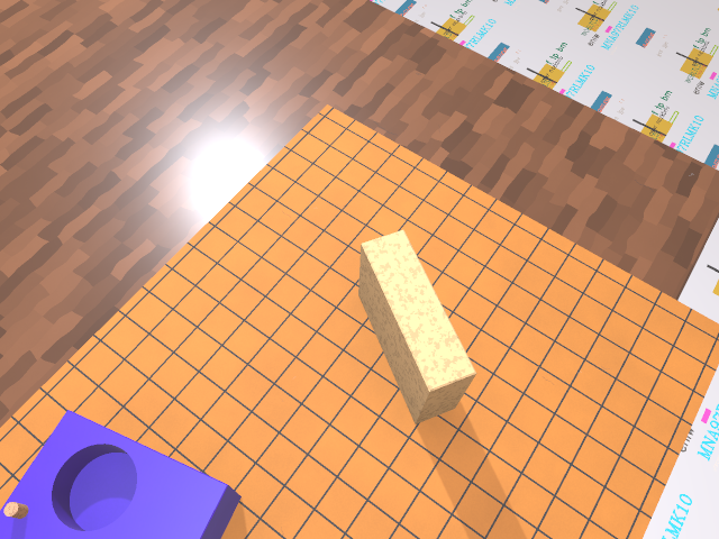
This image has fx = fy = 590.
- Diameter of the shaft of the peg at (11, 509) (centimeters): 0.6
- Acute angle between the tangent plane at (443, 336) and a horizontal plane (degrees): 0
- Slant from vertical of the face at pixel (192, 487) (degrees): 90
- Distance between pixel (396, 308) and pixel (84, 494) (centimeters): 18.0
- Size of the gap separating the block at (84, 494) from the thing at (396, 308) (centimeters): 10.1
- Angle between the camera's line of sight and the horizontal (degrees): 62
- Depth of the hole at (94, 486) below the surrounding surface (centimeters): 2.0
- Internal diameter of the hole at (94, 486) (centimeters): 3.9
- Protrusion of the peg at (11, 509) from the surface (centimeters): 1.0
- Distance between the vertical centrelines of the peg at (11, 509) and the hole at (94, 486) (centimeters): 3.3
